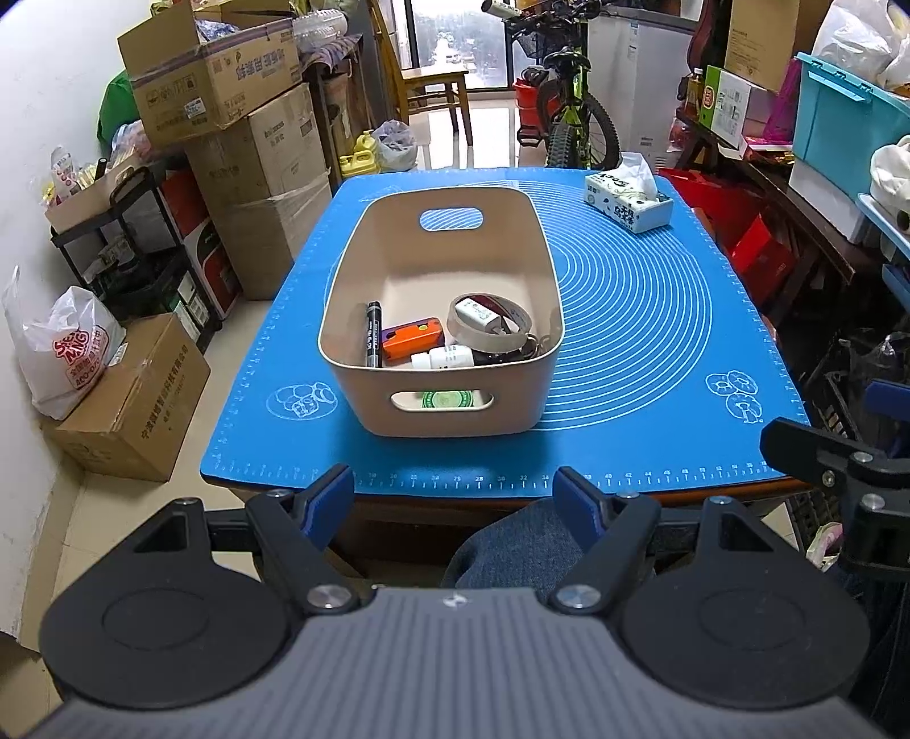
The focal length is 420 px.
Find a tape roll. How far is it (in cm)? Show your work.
Pixel: (478, 340)
Opposite edges: (448, 314), (529, 333)
Span in the image = √((529 - 448)² + (333 - 314)²) = 83 px
Physical span ≈ 8.5 cm
Depth = focal length × physical span / span in the image = 420 × 8.5 / 83 = 43.0 cm
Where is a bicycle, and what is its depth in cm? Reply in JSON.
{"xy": [567, 132], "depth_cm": 88.2}
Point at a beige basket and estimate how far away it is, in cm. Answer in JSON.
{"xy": [402, 265], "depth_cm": 56.6}
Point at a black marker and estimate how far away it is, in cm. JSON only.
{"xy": [374, 311], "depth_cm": 47.5}
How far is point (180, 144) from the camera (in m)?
0.850
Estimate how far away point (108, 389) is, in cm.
80.0
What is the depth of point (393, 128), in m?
1.816
